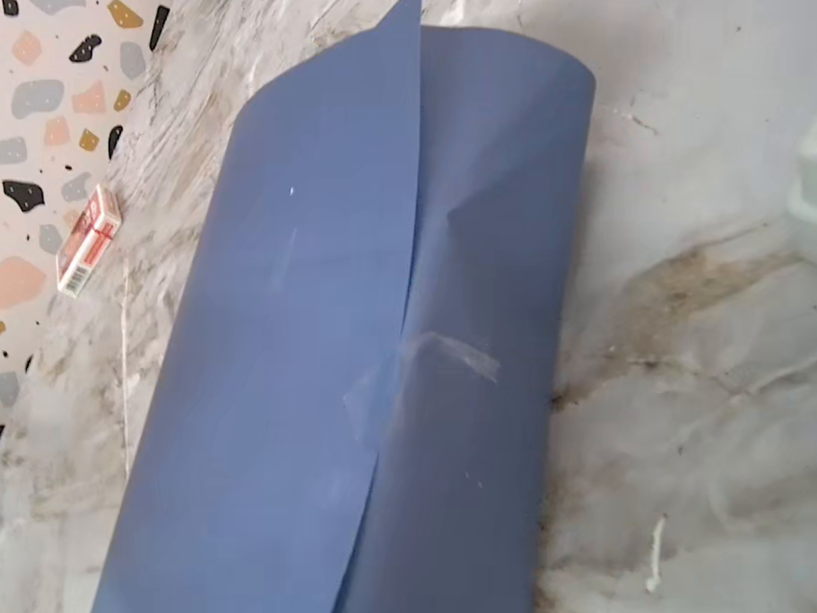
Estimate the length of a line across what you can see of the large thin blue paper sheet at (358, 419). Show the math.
True span: about 13.8 cm
Endpoints: (154, 395), (545, 441)
Span in the image = sqrt((545 - 154)^2 + (441 - 395)^2) = 394 px
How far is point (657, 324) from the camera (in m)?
0.18
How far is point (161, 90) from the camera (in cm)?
60.5
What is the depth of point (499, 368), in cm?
16.9
